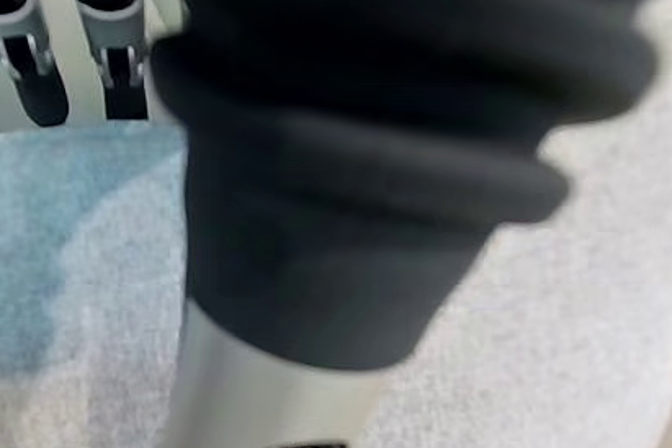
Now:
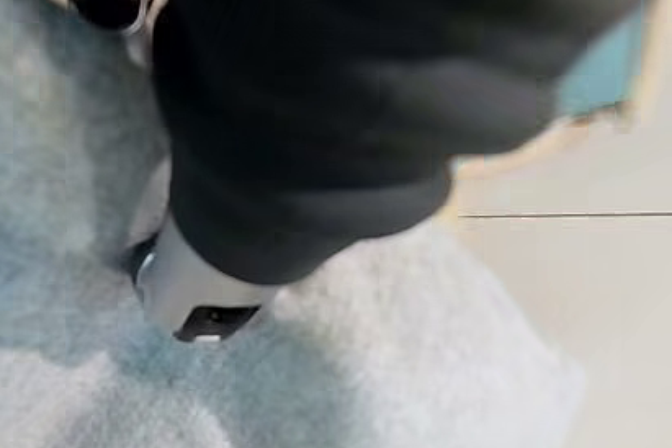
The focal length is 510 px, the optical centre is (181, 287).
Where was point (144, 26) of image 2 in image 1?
out of view
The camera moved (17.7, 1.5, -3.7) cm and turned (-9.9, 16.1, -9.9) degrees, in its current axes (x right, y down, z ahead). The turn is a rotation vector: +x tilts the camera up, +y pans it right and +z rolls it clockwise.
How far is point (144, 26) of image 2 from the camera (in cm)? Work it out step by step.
Same point in image 1: out of view, so can't triangulate
Depth ≈ 12.5 cm
